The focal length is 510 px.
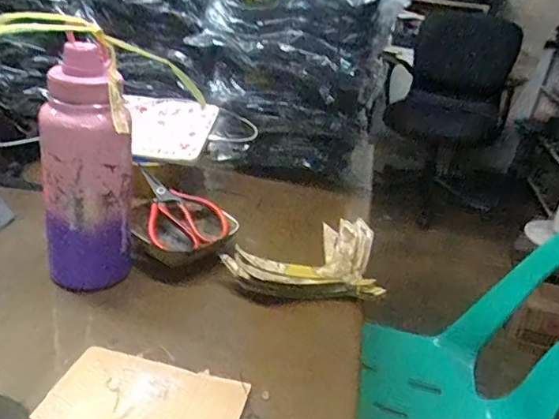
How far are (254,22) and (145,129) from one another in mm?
253

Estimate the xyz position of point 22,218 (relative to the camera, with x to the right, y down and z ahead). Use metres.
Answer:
(-0.349, 0.013, 0.685)

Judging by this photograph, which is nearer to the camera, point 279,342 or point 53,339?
point 53,339

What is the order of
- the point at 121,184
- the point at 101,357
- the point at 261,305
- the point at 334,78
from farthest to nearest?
the point at 334,78 > the point at 261,305 > the point at 121,184 > the point at 101,357

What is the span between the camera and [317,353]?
53.2 centimetres

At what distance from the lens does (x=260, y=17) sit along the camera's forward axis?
0.84 meters

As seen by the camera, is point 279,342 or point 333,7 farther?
point 333,7

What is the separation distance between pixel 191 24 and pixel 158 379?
25.45 inches

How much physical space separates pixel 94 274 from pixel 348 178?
542 millimetres

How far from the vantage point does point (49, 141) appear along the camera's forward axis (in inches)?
19.64

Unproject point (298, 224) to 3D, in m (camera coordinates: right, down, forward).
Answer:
(0.036, 0.028, 0.951)

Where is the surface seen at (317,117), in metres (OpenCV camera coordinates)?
(0.065, -0.157, 0.873)

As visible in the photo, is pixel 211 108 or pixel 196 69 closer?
pixel 211 108

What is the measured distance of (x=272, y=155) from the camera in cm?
93.7

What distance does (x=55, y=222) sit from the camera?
0.54 metres

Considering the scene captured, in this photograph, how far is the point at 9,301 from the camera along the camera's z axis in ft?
1.76

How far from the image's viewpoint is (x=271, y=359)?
0.52 m

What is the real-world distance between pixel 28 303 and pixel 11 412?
159mm

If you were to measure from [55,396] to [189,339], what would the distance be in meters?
0.14

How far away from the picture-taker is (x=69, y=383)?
43.9 cm

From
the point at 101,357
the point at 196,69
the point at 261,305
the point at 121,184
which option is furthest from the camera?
the point at 196,69

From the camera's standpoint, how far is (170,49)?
0.95 meters

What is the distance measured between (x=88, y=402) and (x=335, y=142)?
2.039 ft
